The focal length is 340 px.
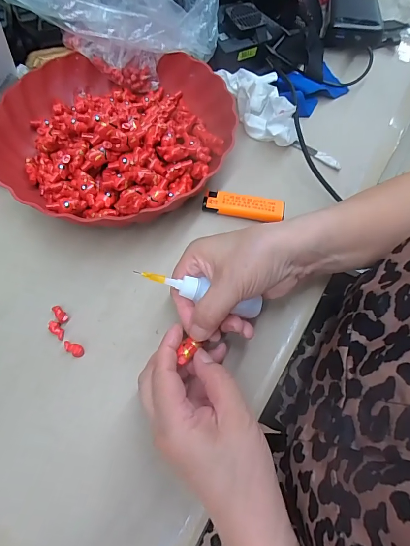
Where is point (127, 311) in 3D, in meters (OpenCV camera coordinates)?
(-0.068, 0.033, 0.298)

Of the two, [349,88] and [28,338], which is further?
[349,88]

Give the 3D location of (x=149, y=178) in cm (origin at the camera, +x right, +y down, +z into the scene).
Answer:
(-5.1, -8.7, 30.8)

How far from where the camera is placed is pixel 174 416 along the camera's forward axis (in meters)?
0.21

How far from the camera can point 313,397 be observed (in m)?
0.24

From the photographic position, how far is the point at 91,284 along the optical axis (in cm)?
30.8

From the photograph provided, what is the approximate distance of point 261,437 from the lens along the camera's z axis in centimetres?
22.3

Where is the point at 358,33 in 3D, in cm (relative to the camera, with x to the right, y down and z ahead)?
(20.8, -32.7, 45.1)

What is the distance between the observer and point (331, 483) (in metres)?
0.20

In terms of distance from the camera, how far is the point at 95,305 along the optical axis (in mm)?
301

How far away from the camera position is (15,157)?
1.129 ft

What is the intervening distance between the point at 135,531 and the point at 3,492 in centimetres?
9.5

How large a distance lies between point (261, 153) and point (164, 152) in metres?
0.12

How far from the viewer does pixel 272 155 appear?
0.39 m

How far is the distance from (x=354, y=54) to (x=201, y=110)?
26.1 centimetres

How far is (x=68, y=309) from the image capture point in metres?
0.30

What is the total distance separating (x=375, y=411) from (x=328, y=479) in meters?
0.05

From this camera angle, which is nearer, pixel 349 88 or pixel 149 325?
pixel 149 325

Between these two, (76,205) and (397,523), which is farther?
(76,205)

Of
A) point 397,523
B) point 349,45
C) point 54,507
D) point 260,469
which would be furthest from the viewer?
point 349,45

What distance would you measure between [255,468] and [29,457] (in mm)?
162

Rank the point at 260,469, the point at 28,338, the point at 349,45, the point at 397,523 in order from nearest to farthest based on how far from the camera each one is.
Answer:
the point at 397,523
the point at 260,469
the point at 28,338
the point at 349,45

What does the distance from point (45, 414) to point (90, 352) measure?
0.05m
